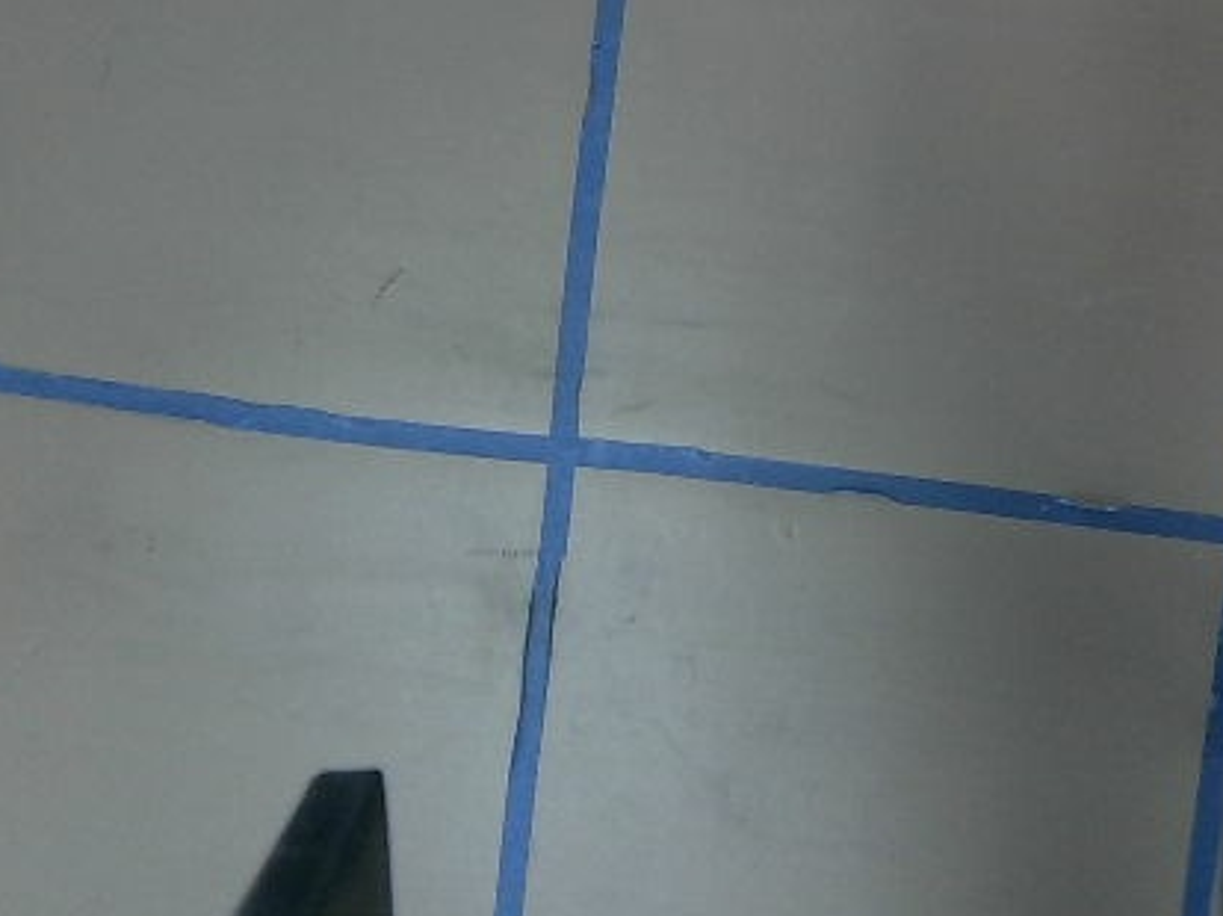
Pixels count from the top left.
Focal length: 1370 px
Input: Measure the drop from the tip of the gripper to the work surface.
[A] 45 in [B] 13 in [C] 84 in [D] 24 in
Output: B
